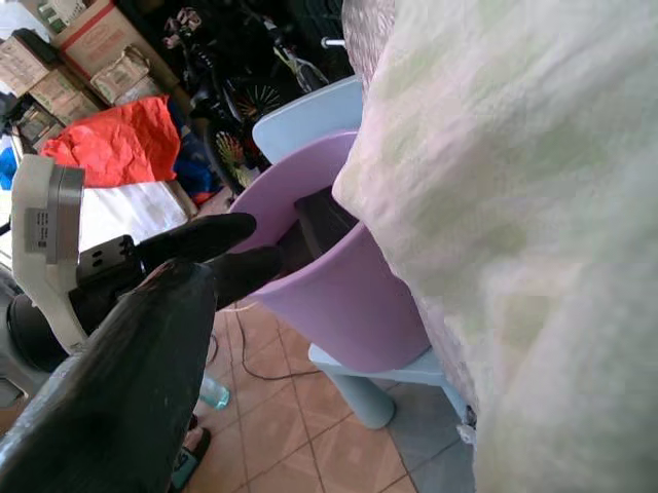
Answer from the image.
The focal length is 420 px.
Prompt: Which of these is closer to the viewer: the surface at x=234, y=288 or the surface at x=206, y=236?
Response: the surface at x=234, y=288

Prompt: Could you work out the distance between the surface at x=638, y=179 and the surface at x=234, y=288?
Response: 18.3 cm

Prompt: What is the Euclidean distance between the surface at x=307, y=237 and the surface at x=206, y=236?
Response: 37.4 cm

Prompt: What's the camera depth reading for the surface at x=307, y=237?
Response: 62.6 cm

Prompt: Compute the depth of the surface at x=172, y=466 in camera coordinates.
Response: 6.9 cm

